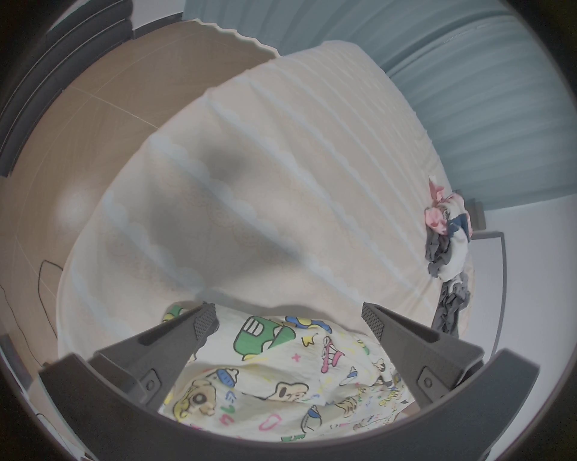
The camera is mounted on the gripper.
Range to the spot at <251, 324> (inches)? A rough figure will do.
4 inches
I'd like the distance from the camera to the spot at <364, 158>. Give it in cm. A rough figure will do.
24 centimeters
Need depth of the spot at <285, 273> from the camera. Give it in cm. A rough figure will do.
16 centimeters
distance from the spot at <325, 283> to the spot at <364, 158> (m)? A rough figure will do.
0.22 meters
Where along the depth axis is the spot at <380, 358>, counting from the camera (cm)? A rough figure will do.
17 centimeters
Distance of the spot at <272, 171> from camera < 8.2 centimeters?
No
